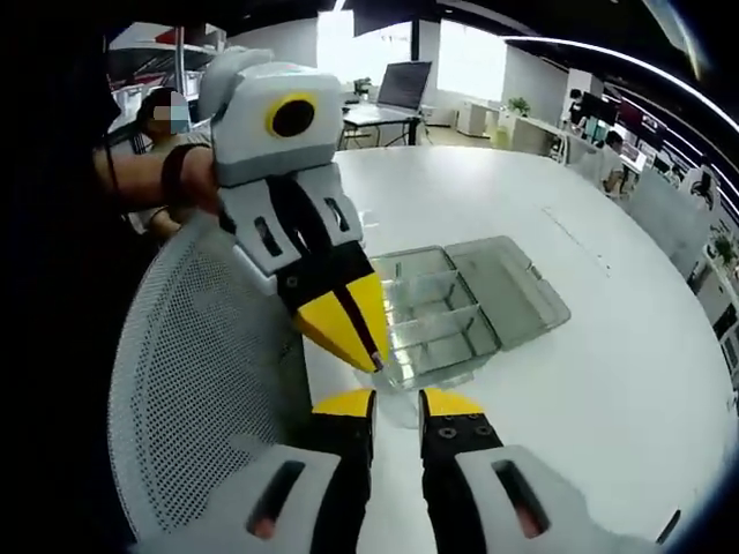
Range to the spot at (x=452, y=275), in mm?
Estimated at 282 millimetres.
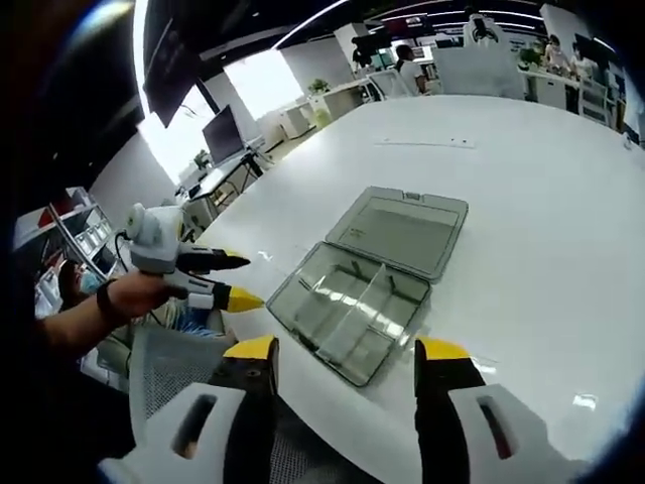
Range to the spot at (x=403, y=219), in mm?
Estimated at 280 millimetres.
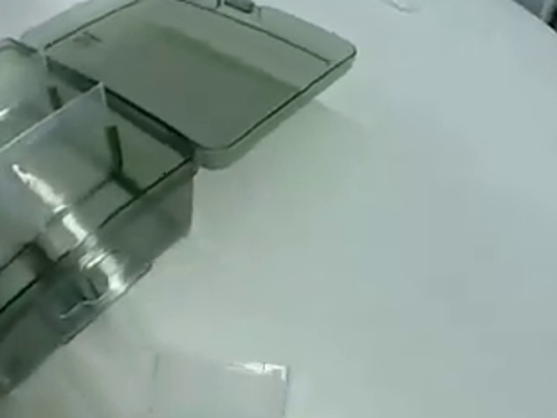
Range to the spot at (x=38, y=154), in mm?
Estimated at 124 millimetres.
